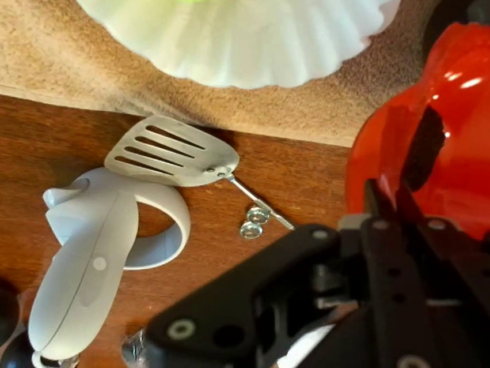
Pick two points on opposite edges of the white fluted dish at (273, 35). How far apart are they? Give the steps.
Actual size ≈ 13.5 cm
Edge pixels: (97, 20), (391, 20)
Size in the image = 391 - 97 = 294 px
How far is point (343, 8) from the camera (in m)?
0.20
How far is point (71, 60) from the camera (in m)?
0.25
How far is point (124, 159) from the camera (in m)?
0.28
